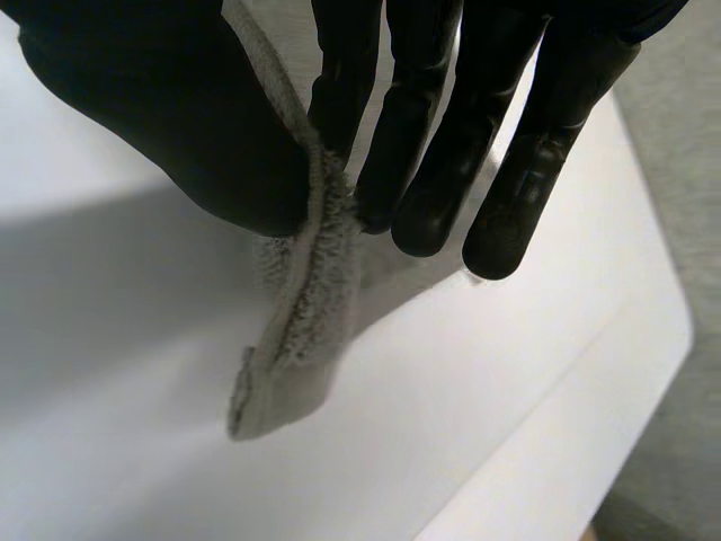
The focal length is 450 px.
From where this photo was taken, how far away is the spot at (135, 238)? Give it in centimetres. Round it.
21
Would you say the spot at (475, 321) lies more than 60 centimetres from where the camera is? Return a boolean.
False
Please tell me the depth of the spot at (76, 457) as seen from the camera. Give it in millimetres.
183
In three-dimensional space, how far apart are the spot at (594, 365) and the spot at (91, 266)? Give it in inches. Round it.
18
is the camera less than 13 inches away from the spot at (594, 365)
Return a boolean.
False
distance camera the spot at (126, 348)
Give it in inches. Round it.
8
